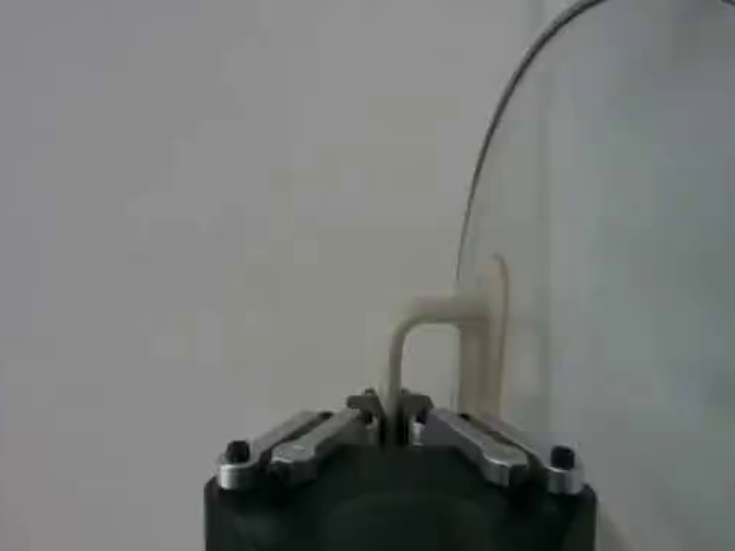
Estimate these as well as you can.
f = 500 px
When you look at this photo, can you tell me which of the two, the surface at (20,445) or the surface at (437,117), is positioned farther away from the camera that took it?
The surface at (20,445).
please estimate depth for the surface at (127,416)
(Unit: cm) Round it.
56cm.
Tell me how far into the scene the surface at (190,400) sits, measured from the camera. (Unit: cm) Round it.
56cm.
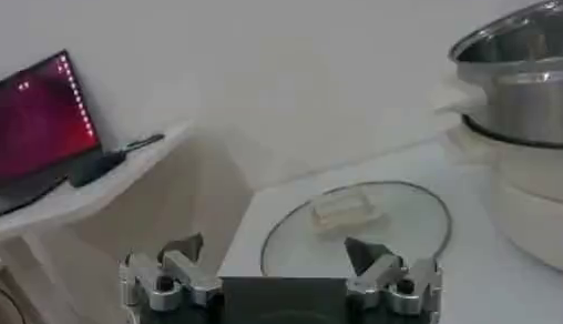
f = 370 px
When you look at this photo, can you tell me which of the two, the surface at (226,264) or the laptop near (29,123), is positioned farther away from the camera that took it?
The laptop near (29,123).
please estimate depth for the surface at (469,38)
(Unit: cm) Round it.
44cm.
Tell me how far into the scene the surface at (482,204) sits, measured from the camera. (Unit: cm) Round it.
51cm.
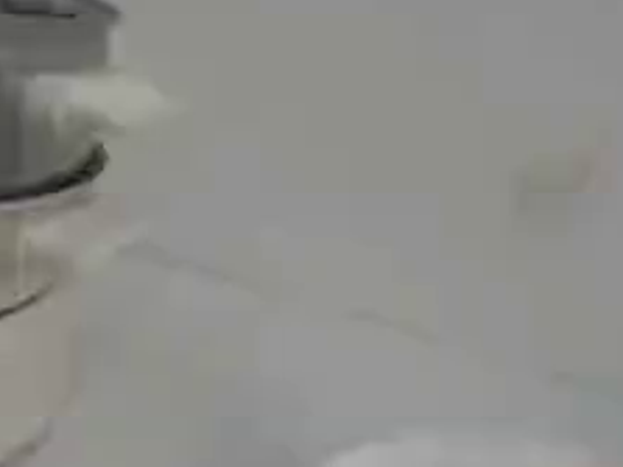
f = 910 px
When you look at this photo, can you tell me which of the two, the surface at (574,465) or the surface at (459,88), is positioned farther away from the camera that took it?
The surface at (459,88).
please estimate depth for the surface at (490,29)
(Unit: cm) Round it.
68cm.
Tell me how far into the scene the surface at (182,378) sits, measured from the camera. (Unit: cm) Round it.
61cm.
